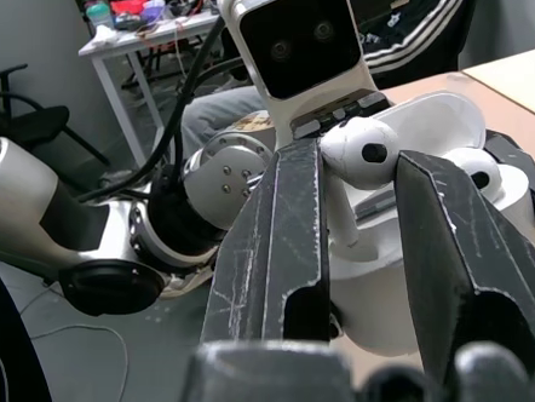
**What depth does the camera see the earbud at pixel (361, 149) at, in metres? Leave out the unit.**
0.10

